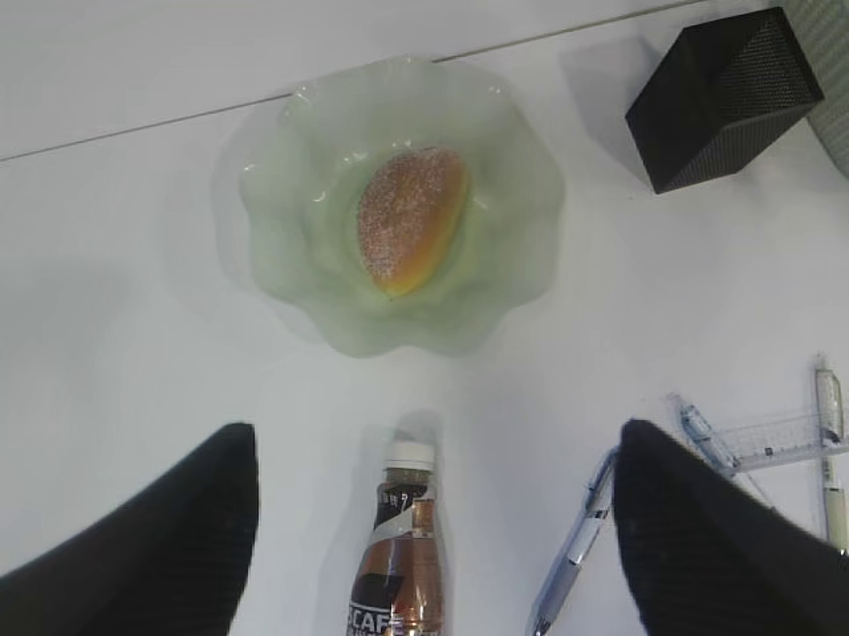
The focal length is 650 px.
<question>alignment move for the bottle at (x=395, y=595)? A rough figure will do.</question>
<answer>Left: 1 inch, then down: 9 inches</answer>
<question>Is the pen at (x=600, y=497) left or right of the gripper, and by how much? A rough figure will do.</question>
<answer>Right: 4 inches</answer>
<question>How far forward of the tool tip is the bread at (x=414, y=198), along the tool axis? A rough figure will do.</question>
<answer>~12 inches</answer>
<question>How far ahead along the tool axis is the pen at (x=600, y=497) from the TCP? A rough figure will do.</question>
<answer>~10 inches</answer>
<question>gripper to the bread at (x=414, y=198): go left or go right?</question>
<answer>Left</answer>
<question>Find how much the pen at (x=600, y=497) is above or below the end effector axis, per the wrist camera. A rough figure will do.</question>
<answer>Down: 8 inches</answer>
<question>What distance is the bottle at (x=395, y=595) from the camera at? A rough figure will do.</question>
<answer>~15 inches</answer>
